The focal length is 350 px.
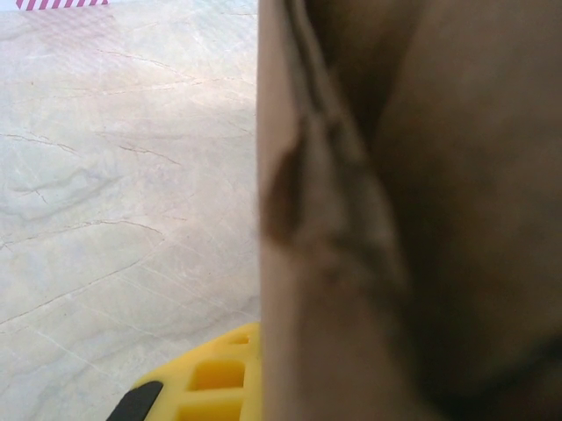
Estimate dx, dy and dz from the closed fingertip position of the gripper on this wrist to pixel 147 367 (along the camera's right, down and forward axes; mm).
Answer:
(-66, 44, 81)

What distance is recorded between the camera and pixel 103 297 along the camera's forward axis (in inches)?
7.60

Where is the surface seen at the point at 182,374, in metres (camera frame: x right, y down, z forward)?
(-0.017, 0.030, 0.063)

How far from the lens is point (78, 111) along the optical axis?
0.272m

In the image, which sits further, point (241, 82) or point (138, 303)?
point (241, 82)

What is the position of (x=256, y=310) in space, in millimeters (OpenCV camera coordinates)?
(-11, 54, 189)

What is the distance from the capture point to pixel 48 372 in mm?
173

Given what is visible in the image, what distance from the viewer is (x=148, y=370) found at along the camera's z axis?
0.568 feet

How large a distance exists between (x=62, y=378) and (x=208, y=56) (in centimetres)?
26.7

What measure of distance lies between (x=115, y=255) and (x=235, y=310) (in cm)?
8.2

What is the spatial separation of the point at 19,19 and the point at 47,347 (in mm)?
338

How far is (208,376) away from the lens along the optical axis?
70mm

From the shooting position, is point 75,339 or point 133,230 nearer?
point 75,339

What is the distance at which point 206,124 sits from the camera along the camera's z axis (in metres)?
0.264

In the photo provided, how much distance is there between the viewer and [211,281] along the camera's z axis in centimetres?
19.8

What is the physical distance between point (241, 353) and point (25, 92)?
321mm

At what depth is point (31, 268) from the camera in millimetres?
202

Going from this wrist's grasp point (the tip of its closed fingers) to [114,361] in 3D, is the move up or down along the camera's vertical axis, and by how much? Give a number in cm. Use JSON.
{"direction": "down", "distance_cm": 4.2}

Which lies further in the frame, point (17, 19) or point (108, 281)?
point (17, 19)

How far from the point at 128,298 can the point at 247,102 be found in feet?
0.563

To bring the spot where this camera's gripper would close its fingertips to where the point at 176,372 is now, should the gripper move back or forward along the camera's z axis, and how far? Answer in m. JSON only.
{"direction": "back", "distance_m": 0.029}

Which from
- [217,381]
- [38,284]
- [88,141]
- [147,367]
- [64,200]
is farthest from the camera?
[88,141]

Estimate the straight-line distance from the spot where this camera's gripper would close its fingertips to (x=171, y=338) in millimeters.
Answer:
109

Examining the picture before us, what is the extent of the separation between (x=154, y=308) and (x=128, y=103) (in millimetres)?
174

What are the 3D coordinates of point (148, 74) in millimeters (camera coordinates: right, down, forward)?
(-110, -118, 296)

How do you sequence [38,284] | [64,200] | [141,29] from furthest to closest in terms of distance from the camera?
1. [141,29]
2. [64,200]
3. [38,284]

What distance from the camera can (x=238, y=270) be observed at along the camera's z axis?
0.661 ft
